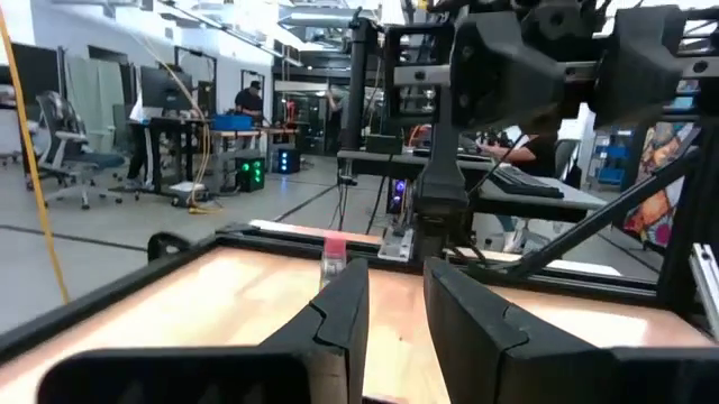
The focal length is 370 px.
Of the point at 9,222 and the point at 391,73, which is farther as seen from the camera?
the point at 9,222

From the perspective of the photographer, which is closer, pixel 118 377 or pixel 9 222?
pixel 118 377

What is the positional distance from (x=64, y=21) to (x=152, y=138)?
226.2 cm

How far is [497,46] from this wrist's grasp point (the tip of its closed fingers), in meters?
0.12

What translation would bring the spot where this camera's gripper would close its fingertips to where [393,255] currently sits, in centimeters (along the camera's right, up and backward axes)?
(4.1, -6.2, -48.6)

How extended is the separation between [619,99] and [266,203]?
164.83 inches

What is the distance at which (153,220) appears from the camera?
10.848ft

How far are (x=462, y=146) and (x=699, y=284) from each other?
0.71m

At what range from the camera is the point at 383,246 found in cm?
62.6

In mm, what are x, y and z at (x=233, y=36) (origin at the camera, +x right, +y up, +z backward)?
(-1791, 2346, -5008)

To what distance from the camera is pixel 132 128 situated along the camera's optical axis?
386.0cm

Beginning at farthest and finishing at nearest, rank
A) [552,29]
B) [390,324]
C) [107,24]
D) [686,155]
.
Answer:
[107,24] → [686,155] → [390,324] → [552,29]

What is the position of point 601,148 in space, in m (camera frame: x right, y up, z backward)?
(3.246, 0.773, -4.894)

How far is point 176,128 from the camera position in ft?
13.03

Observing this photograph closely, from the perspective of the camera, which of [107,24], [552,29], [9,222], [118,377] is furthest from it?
[107,24]

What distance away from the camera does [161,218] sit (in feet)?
11.14

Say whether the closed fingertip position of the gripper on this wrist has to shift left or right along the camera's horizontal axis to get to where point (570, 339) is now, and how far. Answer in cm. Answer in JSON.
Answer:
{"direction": "right", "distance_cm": 2.5}

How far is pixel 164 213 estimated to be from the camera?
351.8 centimetres

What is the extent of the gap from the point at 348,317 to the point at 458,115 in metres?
0.16

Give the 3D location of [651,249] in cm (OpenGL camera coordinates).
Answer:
(274.3, -41.9, -342.0)

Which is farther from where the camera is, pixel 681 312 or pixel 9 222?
pixel 9 222

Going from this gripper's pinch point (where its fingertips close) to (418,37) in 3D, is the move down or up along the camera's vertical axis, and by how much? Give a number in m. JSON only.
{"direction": "up", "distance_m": 0.121}

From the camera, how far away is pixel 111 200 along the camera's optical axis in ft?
12.70

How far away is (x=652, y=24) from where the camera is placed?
0.537ft

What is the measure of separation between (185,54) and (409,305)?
529.0 centimetres

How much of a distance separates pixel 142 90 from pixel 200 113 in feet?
1.97

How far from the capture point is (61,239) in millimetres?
2711
